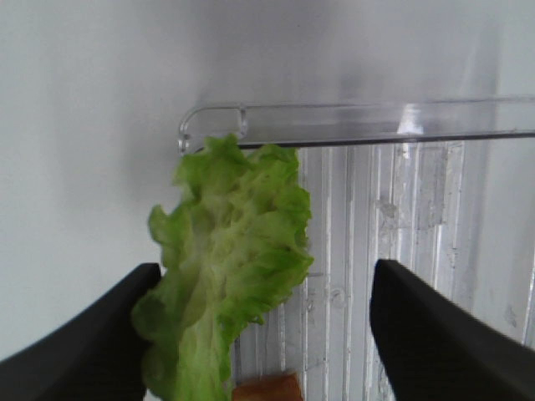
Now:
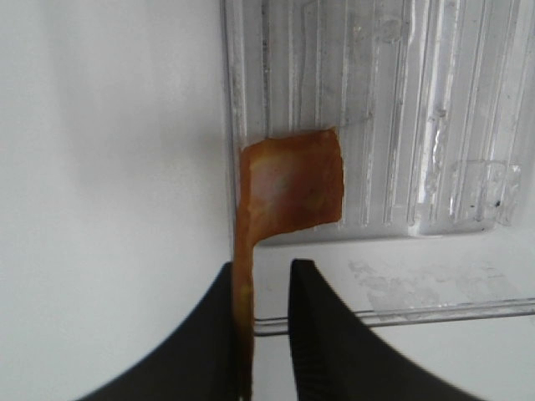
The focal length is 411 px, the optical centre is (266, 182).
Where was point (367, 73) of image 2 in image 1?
[320, 330]
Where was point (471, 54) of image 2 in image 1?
hidden
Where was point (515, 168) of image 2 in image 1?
hidden
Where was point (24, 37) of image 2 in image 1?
[33, 327]
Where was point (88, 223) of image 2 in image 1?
out of view
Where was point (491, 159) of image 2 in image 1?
hidden
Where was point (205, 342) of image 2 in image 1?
on the gripper
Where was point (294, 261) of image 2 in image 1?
on the gripper
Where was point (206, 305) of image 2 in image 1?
on the gripper
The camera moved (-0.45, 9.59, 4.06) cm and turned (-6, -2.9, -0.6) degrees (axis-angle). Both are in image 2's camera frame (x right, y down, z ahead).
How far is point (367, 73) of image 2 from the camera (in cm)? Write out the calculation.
Same point in image 1: (320, 330)
Lens distortion: small
With the camera's turn undone = (320, 330) rotated by (6, 2.9, 0.6) degrees = (338, 285)
Shift in y = 285 − 73 = 212 px
Pixels from centre = 285 − 182 = 103 px
Depth = (focal length × move down − pixels from centre × move ahead) ÷ shift = (411 × 9.59 − 103 × 4.06) ÷ 212 = (3941.49 − 418.18) ÷ 212 = 3523.31 ÷ 212 = 16.6 cm
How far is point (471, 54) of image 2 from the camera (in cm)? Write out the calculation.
Same point in image 1: hidden, so can't triangulate
Depth ≈ 17.0 cm
